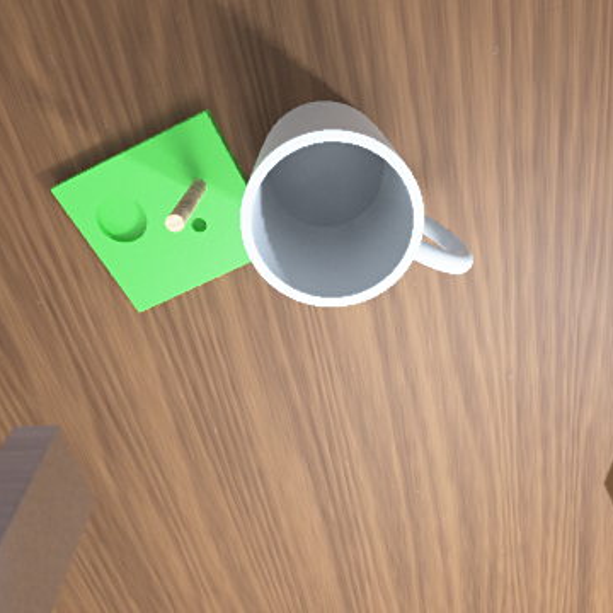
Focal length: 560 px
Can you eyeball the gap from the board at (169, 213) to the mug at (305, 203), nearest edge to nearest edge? 6 millimeters
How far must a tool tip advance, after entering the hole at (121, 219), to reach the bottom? 6 millimeters
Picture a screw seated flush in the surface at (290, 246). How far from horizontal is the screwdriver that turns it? 0 degrees
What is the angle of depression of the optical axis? 63 degrees
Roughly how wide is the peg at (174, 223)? 8 millimeters
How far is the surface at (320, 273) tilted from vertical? 0 degrees
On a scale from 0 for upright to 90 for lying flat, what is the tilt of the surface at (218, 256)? 90 degrees
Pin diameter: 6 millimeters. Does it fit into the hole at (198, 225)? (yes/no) Yes
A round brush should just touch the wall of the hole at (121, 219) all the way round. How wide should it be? 28 millimeters
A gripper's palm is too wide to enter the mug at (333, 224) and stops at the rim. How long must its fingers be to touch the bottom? 98 millimeters
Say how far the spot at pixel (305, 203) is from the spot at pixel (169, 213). 78 millimeters
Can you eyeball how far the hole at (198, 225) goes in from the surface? 7 millimeters
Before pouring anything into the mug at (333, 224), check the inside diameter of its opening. 68 millimeters
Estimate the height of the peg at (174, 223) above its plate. 66 millimeters
